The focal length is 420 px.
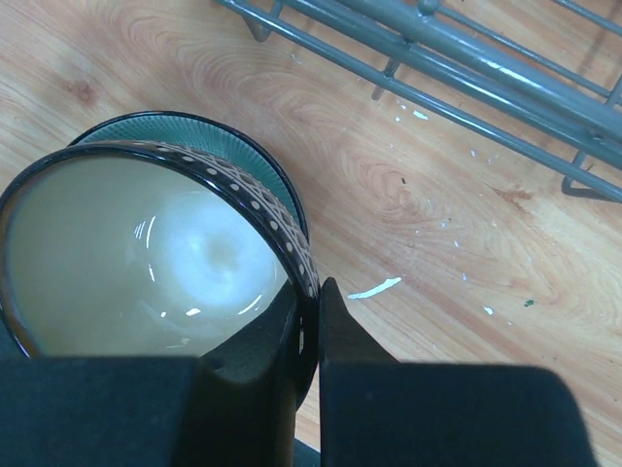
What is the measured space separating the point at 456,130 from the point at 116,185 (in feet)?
0.601

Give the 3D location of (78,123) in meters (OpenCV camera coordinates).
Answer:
(-0.138, -0.065, 0.252)

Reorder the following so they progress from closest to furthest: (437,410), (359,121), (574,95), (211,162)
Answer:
(437,410) < (574,95) < (211,162) < (359,121)

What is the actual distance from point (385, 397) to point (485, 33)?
0.828 feet

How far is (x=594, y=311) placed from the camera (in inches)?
9.80

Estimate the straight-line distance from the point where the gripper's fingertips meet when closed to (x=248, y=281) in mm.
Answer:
40

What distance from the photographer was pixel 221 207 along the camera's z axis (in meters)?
0.172

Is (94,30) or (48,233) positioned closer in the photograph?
(48,233)

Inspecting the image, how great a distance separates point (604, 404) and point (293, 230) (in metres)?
0.255

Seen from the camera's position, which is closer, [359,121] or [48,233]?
[48,233]

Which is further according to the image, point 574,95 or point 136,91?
point 136,91

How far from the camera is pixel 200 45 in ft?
0.795

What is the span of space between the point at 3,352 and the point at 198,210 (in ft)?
0.653

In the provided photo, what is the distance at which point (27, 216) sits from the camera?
138 mm

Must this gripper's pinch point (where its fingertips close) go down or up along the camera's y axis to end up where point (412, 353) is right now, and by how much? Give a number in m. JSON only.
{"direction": "down", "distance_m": 0.056}

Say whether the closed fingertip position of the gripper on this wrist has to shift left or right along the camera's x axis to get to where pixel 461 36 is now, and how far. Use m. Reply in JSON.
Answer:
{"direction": "right", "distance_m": 0.031}

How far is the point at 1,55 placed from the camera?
25.0 centimetres

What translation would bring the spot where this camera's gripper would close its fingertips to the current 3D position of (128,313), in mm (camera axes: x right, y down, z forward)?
(-75, 14, 25)

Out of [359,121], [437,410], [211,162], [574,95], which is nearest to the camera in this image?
[437,410]

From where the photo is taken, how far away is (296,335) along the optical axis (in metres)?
0.105

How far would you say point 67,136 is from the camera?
254 millimetres

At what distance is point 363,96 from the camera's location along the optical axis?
241mm

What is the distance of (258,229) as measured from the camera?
115mm

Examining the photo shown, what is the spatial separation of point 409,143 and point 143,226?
0.500ft

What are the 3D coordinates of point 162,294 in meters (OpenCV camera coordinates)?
(-0.062, 0.026, 0.180)

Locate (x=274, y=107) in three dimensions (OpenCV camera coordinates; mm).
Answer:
(-21, -73, 244)

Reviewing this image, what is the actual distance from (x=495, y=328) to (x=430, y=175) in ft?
0.338
